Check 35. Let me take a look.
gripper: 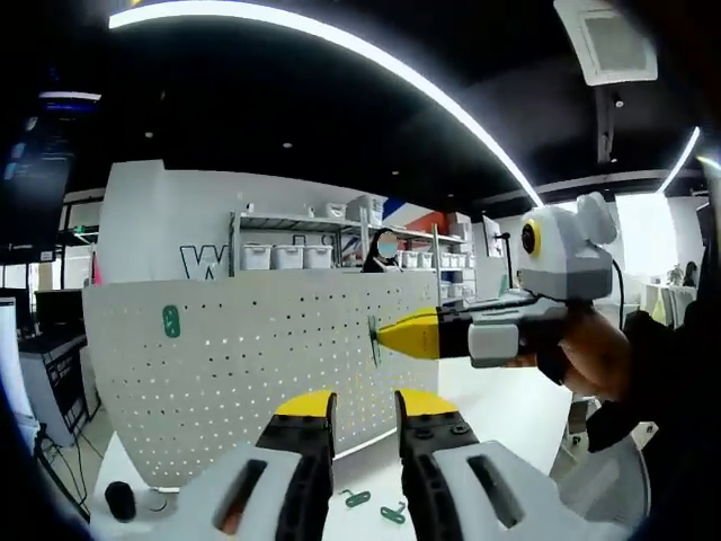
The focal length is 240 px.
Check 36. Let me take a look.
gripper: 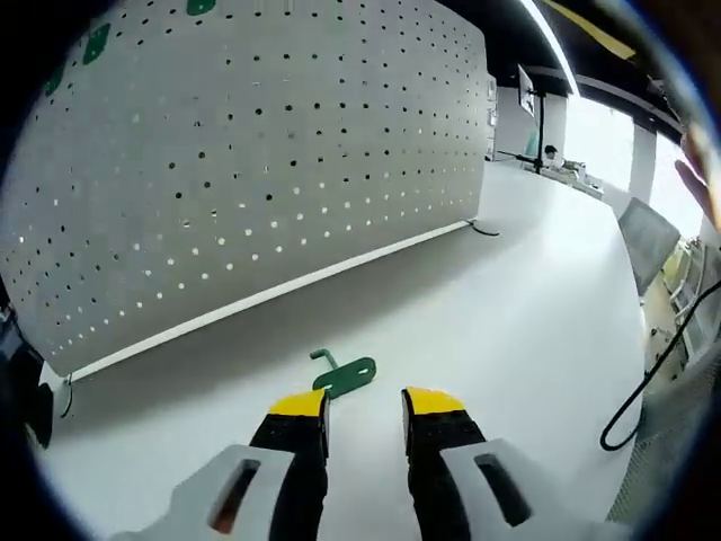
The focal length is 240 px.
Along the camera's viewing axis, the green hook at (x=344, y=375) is 0.5 feet out.
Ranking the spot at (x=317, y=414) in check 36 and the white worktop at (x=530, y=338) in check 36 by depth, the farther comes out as the white worktop at (x=530, y=338) in check 36.
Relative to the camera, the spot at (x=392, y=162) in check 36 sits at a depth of 0.8 feet.
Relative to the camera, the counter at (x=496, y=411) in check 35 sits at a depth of 1.5 feet.
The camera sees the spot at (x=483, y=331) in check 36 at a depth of 0.6 feet.
